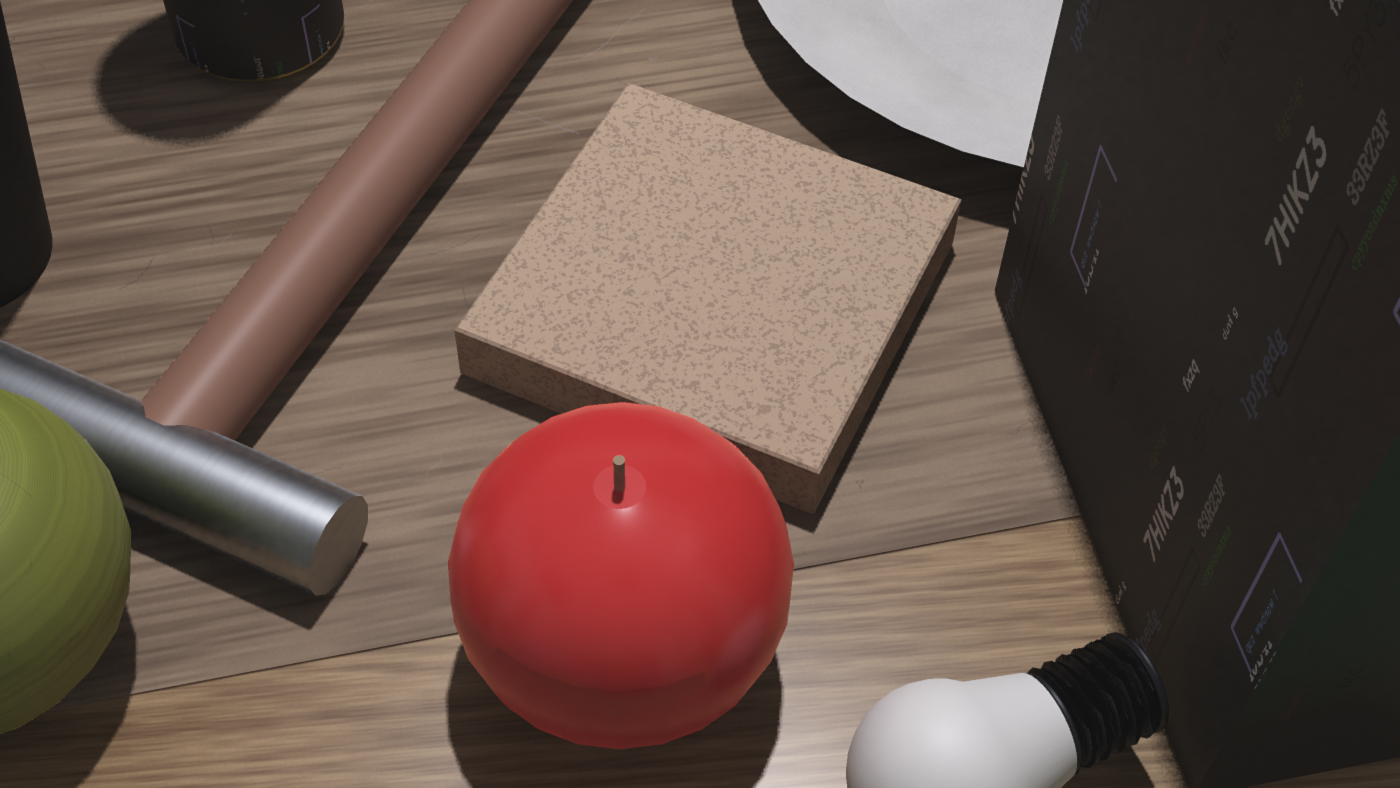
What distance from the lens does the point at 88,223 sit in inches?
21.12

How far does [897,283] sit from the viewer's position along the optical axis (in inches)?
19.81

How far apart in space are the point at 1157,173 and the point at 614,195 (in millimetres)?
171

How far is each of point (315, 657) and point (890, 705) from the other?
143mm

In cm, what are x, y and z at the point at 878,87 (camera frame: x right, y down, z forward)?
(5.3, -9.1, 55.1)

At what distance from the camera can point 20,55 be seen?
1.892 feet

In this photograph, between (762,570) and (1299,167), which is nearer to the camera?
(1299,167)

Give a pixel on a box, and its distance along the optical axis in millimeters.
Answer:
(714,285), 501 millimeters

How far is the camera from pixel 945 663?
0.459 metres

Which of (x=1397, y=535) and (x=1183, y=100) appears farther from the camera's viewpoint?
(x=1183, y=100)

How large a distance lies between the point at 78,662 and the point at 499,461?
104 mm

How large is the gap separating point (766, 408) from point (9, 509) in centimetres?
18.5

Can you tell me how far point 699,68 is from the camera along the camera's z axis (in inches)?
22.83

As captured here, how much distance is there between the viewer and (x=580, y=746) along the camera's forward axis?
1.454 ft

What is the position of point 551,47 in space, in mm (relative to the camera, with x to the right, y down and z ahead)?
(-47, -109, 584)

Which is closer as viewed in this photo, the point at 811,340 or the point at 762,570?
the point at 762,570

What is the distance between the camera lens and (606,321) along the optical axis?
49.3 cm

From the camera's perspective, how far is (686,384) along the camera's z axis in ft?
1.580
